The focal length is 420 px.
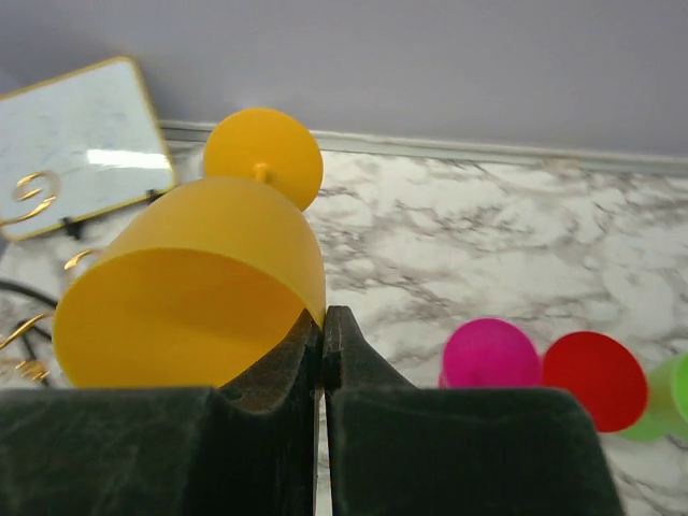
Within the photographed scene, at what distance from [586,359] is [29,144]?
80.6 centimetres

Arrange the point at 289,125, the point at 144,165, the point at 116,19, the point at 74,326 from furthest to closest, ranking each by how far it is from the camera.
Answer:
the point at 144,165 → the point at 116,19 → the point at 289,125 → the point at 74,326

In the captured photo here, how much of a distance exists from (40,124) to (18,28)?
0.136 m

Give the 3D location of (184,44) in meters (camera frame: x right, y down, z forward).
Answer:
(-0.226, -0.301, 0.586)

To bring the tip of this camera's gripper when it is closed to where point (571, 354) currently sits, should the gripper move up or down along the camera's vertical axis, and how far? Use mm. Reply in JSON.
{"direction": "down", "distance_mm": 65}

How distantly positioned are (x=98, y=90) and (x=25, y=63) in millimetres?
178

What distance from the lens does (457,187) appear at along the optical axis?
62.1cm

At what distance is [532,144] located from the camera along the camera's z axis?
2.066ft

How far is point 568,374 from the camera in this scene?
1.203 ft

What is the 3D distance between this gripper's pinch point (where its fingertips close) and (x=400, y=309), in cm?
42.7

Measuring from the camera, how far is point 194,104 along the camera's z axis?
713 mm

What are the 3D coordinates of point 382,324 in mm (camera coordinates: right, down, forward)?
(48, 85, 563)

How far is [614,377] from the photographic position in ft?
1.191

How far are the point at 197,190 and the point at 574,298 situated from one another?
52.8 centimetres

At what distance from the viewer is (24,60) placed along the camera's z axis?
68.9 centimetres

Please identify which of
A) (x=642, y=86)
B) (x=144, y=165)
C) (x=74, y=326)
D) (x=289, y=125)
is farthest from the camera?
(x=144, y=165)

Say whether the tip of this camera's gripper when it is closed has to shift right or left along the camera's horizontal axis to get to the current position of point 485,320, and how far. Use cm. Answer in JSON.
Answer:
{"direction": "right", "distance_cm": 13.3}

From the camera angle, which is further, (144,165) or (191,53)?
(144,165)

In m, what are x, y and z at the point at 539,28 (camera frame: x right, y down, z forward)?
(0.213, -0.255, 0.461)

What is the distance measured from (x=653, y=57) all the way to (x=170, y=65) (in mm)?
632

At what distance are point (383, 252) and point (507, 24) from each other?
1.024ft

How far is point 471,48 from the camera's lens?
0.502m

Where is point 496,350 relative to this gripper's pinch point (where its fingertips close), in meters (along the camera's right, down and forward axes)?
(0.143, 0.064, 0.234)

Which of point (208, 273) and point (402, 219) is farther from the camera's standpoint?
point (402, 219)

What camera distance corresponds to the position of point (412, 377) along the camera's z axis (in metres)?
0.532

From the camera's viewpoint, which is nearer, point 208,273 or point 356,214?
point 208,273

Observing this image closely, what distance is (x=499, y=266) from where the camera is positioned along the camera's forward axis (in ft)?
1.864
